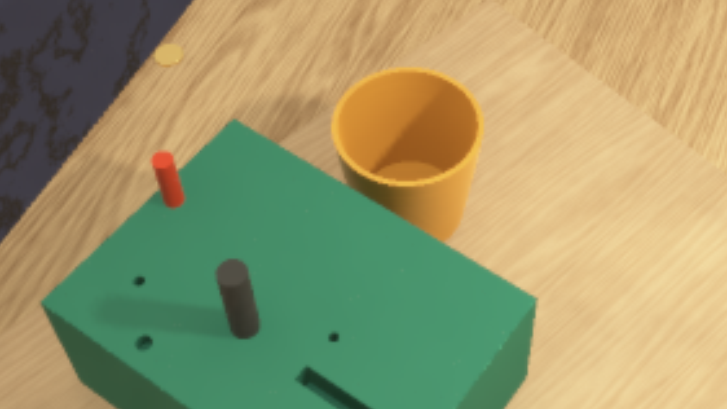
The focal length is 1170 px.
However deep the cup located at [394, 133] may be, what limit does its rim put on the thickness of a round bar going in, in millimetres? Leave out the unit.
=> 73
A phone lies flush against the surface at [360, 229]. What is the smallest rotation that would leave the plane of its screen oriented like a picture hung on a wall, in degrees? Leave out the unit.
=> 90
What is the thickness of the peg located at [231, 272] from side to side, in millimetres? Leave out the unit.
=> 14
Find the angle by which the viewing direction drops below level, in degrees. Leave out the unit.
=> 55
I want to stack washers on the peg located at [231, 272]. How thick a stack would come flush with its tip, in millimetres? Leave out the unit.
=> 45
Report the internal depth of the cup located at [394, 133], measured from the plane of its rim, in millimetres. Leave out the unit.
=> 69
